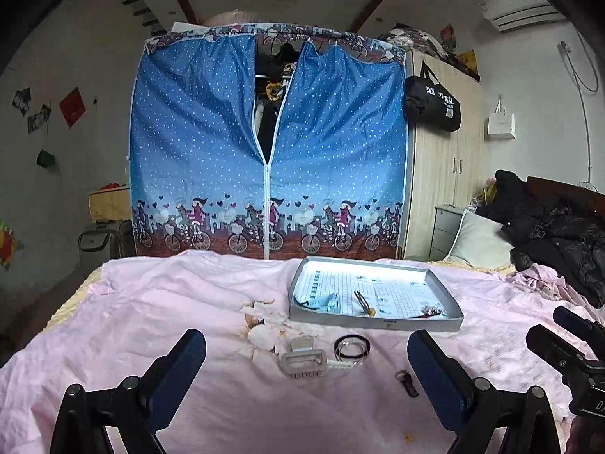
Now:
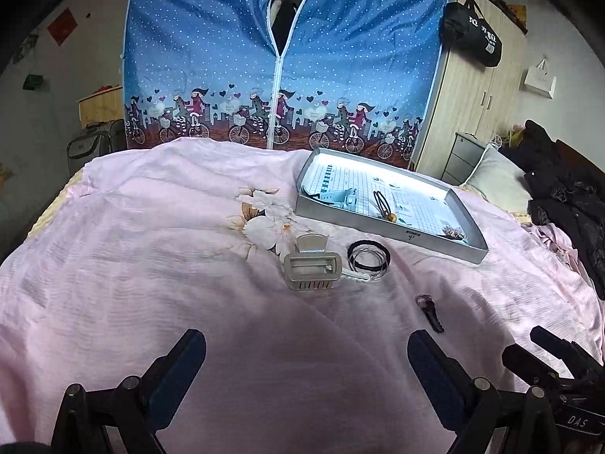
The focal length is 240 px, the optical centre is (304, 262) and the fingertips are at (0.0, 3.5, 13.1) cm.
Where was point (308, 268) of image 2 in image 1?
[301, 362]
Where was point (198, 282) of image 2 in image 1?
[215, 376]
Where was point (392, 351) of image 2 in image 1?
[370, 417]
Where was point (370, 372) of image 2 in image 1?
[350, 432]
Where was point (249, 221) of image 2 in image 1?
[252, 329]
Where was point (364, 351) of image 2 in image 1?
[347, 419]
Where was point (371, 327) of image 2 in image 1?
[353, 402]
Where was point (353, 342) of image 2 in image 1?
[338, 414]
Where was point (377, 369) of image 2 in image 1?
[357, 431]
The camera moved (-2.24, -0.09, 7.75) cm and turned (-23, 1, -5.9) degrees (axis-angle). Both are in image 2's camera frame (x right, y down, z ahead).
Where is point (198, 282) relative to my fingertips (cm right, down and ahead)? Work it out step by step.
In image 1: (215, 376)
Lens distortion: too large to triangulate
Depth by eye: about 21.3 cm
Right of the camera: about -10.1 cm
Down from the camera: about 1.9 cm
From the fingertips = (right, down, depth) - fingertips = (-10.1, 1.9, 21.3) - (0.0, 3.5, 13.1) = (-10.1, -1.6, 8.2) cm
Between the fingers? no
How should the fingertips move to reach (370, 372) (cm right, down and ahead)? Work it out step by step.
In image 1: (350, 432)
Lens distortion: too large to triangulate
Depth by eye: about 16.2 cm
Right of the camera: about 4.9 cm
Down from the camera: about 8.3 cm
From the fingertips = (right, down, depth) - fingertips = (4.9, 8.3, 16.2) - (0.0, 3.5, 13.1) = (4.9, 4.8, 3.1) cm
Between the fingers? no
